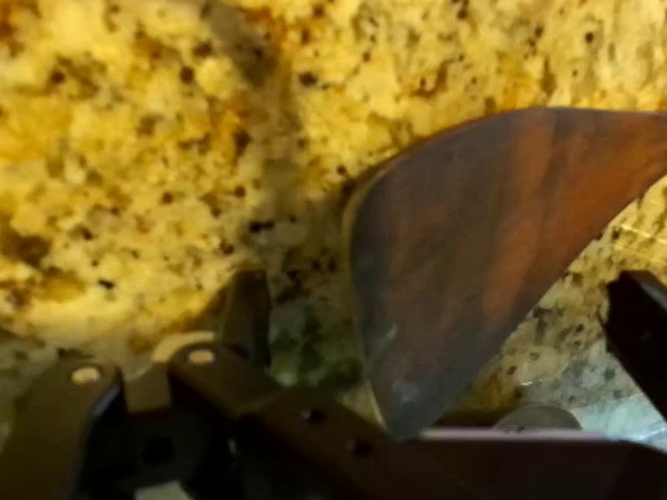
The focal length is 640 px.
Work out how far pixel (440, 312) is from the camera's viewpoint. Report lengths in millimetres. 182 millimetres
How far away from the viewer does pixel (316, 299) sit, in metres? 0.169 metres
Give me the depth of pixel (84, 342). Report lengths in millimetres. 142 millimetres
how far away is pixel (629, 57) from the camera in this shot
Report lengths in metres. 0.195 metres
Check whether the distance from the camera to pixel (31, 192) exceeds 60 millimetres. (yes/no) yes
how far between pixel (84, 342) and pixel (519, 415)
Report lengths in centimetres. 14.9 centimetres
